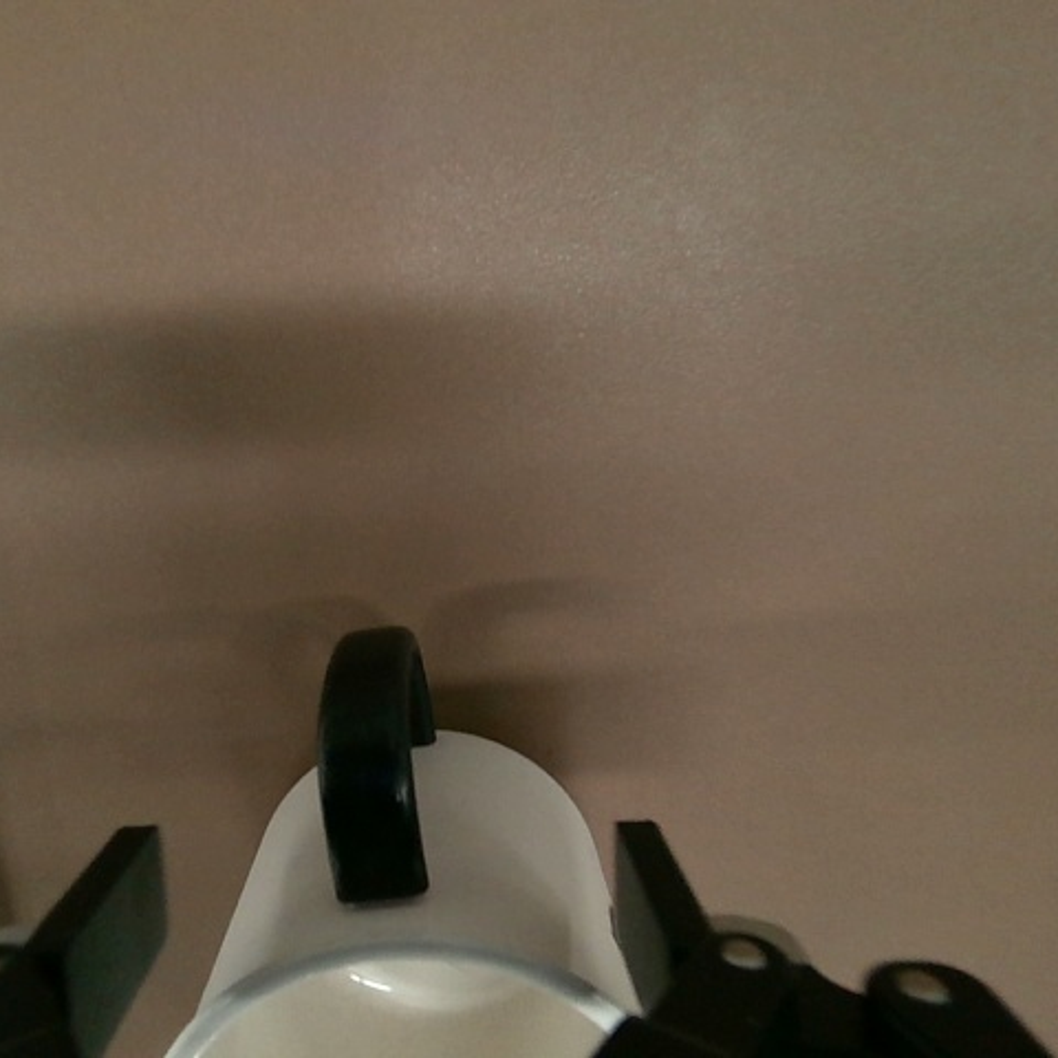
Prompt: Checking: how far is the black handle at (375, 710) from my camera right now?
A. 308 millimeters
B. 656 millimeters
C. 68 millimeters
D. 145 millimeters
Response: D. 145 millimeters

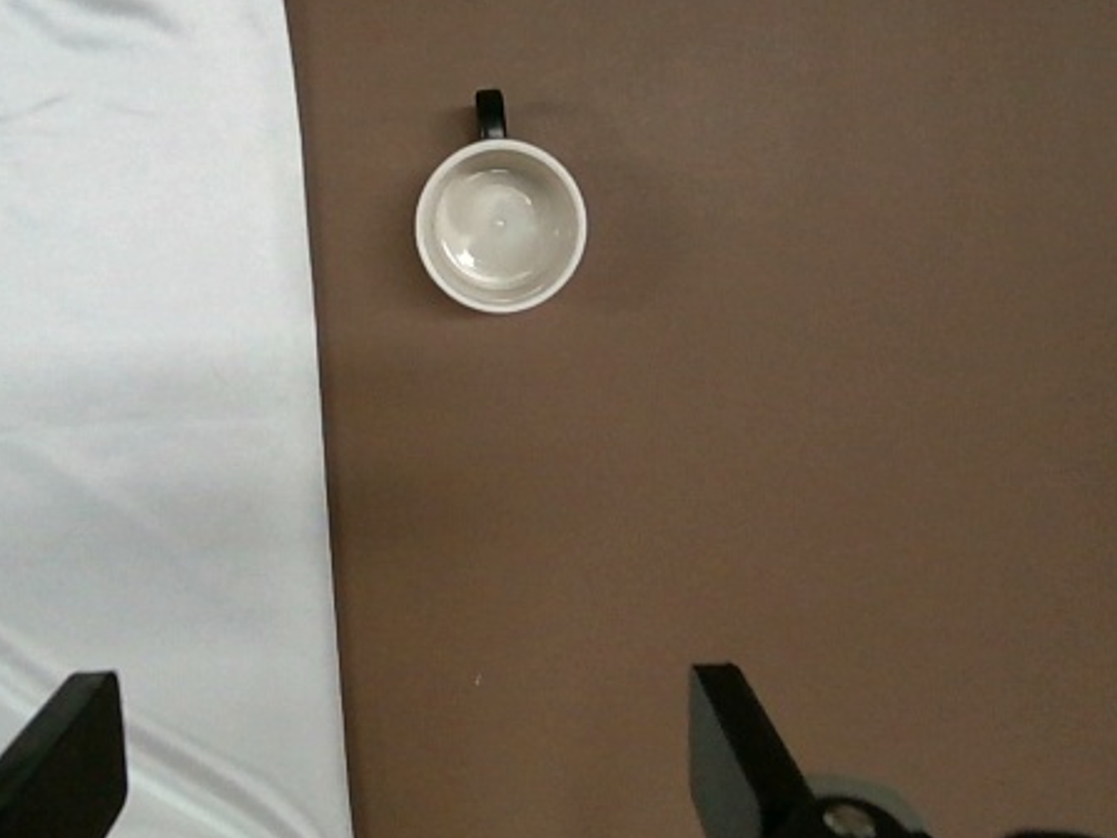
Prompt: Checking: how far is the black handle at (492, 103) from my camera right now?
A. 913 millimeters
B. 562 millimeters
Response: B. 562 millimeters

